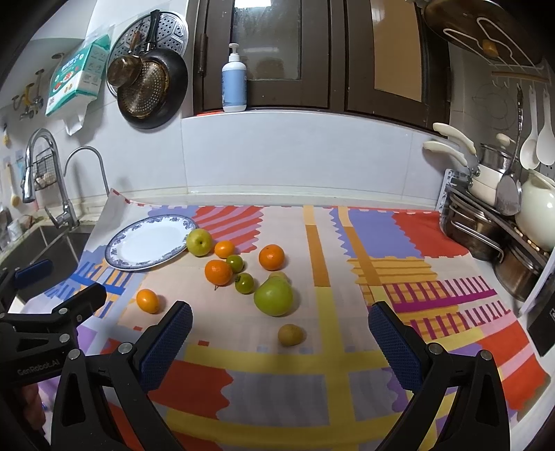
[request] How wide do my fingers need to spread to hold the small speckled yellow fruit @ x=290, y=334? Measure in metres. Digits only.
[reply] 0.030
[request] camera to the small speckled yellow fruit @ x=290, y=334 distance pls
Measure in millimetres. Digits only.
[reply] 216
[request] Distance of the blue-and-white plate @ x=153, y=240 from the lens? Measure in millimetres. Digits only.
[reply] 402
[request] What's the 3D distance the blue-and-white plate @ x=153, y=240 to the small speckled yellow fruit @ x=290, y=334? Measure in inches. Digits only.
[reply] 14.0
